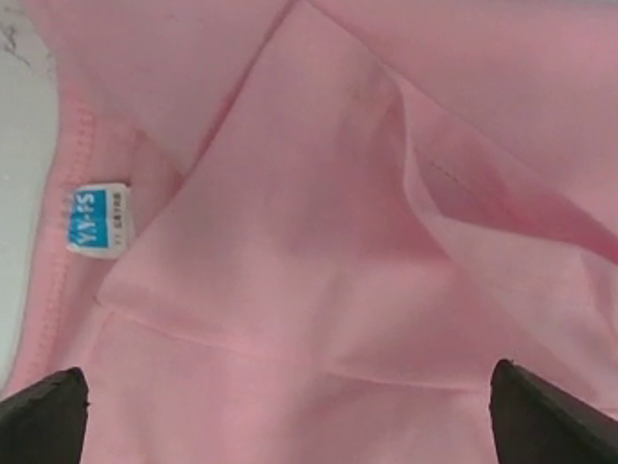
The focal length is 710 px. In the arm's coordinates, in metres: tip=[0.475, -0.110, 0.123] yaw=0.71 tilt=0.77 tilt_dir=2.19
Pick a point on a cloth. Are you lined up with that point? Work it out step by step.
Cloth: pixel (405, 186)
Going straight down, the gripper lands at: (264, 314)
Gap right in the image ~ 0.048 m
Gap up in the image ~ 0.046 m
Image right, in the arm's axes = (cos(yaw), sin(yaw)) = (cos(0.71), sin(0.71)) = (0.758, 0.652)
Image up, in the arm's axes = (-sin(yaw), cos(yaw)) = (-0.652, 0.758)
Move = gap right * image right + gap up * image up = 0.048 * (0.758, 0.652) + 0.046 * (-0.652, 0.758) = (0.006, 0.066) m
Goal = tip + move = (0.475, -0.110) + (0.006, 0.066) = (0.481, -0.044) m
Distance to move = sqrt(0.006**2 + 0.066**2) = 0.066 m
Lined up (within 0.02 m)? 0.066 >= 0.02, so no
